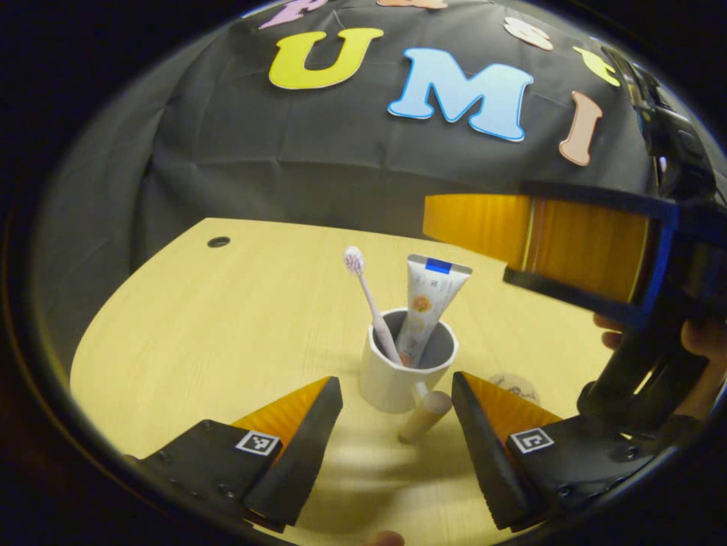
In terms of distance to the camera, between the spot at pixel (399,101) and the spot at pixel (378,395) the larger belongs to the spot at pixel (399,101).
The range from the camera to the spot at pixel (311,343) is 12.2 inches.
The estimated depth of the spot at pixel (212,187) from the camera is 26.9 inches.
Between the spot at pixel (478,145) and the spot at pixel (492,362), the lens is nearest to the spot at pixel (492,362).
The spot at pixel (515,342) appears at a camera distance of 13.7 inches.
